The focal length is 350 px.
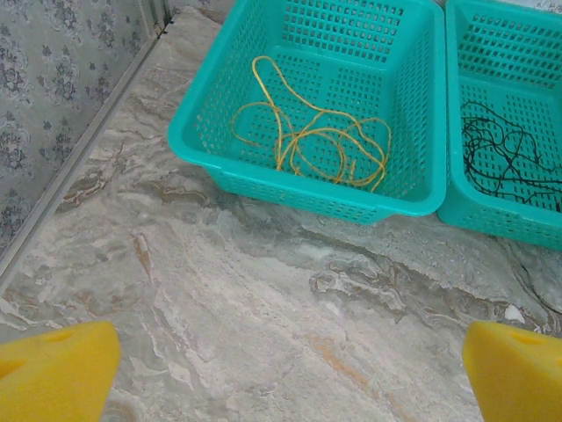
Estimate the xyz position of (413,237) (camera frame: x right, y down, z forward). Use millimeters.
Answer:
(151, 31, 407)

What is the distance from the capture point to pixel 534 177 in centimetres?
46.2

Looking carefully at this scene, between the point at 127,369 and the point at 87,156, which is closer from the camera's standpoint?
the point at 127,369

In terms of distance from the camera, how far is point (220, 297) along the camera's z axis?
13.93 inches

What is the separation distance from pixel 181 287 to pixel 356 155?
0.27 meters

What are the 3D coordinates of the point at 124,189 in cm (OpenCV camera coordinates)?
(-19.0, -2.6, 40.4)

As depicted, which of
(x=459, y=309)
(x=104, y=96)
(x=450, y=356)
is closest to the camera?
(x=450, y=356)

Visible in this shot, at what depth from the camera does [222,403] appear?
0.31 m

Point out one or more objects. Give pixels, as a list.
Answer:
- yellow cable [317, 141]

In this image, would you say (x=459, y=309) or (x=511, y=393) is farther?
(x=459, y=309)

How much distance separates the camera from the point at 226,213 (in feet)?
1.31

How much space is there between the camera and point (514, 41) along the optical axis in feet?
1.59

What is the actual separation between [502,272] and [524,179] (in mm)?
145

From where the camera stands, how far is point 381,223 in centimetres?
41.2

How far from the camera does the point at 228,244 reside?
1.254ft

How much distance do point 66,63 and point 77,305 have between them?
1.000 ft

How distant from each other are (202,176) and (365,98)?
265 mm

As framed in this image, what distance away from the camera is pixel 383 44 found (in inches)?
20.11
